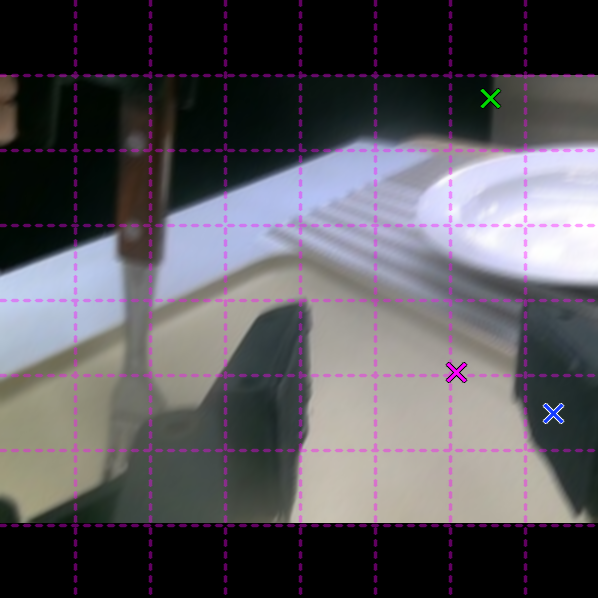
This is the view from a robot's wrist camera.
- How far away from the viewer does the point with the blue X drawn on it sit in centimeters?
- 8.1 cm
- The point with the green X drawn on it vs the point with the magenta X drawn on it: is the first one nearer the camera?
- no
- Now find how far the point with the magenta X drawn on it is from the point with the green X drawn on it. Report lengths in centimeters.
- 123.0 cm
